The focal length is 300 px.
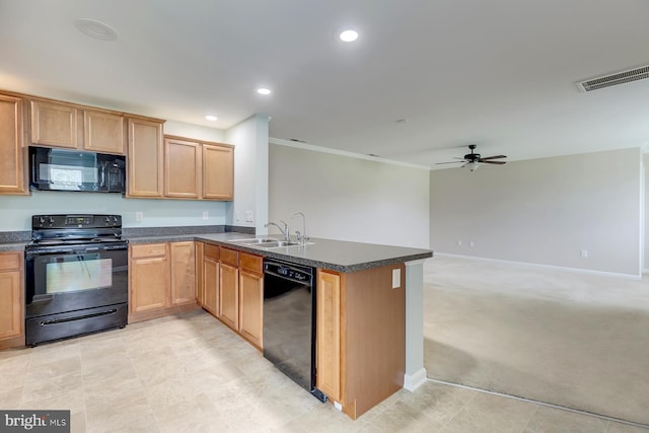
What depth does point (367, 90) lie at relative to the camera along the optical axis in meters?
3.07

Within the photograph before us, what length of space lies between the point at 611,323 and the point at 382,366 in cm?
325

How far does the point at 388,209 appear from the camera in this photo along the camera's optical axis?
24.2 feet

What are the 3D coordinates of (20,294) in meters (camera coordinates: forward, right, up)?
(2.72, -2.76, -0.71)

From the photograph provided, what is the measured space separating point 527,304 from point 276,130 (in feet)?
14.3

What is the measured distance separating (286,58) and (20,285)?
311 centimetres

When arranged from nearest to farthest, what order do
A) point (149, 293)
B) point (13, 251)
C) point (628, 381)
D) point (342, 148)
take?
point (628, 381)
point (13, 251)
point (149, 293)
point (342, 148)

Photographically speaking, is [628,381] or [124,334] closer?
[628,381]

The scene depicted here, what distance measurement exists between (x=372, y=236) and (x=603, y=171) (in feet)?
15.7

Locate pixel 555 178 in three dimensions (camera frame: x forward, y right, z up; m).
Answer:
(6.54, 5.04, 0.82)

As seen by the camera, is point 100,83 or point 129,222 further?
point 129,222

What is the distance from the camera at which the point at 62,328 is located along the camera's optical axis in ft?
9.41

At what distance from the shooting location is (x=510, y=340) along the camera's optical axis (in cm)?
297

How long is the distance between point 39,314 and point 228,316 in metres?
1.69

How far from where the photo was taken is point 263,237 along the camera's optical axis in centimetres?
352

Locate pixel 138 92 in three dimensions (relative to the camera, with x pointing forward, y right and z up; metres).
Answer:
(3.07, -1.91, 1.27)

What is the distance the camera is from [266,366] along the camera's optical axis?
244 cm

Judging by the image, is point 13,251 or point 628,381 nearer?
point 628,381

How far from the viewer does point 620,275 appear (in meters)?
5.83

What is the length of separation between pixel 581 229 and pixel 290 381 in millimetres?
6978

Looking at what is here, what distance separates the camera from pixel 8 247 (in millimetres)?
2674

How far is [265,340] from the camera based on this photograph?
8.06 feet

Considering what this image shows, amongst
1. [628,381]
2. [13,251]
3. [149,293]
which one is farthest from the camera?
[149,293]
